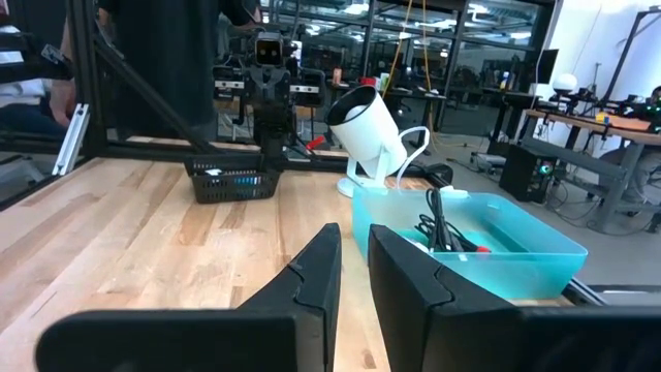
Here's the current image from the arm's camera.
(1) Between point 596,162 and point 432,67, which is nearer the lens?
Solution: point 596,162
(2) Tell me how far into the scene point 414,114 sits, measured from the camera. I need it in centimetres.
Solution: 464 cm
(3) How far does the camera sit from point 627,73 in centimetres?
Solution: 345 cm
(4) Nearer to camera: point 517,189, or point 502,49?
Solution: point 517,189
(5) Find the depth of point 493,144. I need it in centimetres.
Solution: 420 cm
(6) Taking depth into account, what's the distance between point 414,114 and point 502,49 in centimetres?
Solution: 131 cm
